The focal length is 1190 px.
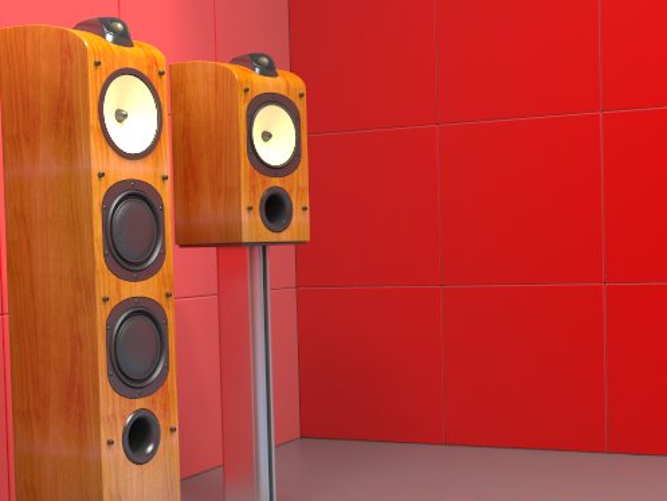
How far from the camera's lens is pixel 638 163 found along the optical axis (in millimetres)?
3499

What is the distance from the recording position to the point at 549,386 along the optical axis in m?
3.61

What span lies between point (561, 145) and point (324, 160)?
2.52 ft

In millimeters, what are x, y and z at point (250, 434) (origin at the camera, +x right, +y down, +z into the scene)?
(-184, 407, 2616)

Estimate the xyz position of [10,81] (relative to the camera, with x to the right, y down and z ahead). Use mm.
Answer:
(-586, -306, 2138)

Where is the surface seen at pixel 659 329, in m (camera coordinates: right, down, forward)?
(0.93, 0.23, 3.48)

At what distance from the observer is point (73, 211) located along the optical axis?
2054mm

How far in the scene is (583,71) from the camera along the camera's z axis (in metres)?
3.56

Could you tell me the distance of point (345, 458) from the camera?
3.53 metres

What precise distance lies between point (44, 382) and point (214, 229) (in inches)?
23.9

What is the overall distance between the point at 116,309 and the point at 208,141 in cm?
63

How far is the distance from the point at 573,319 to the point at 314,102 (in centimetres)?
109

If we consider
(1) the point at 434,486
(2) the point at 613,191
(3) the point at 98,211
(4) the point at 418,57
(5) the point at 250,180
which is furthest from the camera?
(4) the point at 418,57

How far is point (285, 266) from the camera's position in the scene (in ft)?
12.7

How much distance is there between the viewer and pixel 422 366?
12.4ft

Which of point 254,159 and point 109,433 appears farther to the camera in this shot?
point 254,159

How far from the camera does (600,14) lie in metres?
3.54

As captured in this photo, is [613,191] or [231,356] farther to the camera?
[613,191]

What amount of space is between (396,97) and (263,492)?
1.60m

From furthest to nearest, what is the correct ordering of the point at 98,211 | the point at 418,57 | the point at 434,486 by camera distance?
the point at 418,57, the point at 434,486, the point at 98,211

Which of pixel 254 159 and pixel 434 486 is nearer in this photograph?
pixel 254 159

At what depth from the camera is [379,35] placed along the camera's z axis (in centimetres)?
381

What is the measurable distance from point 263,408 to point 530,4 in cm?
165
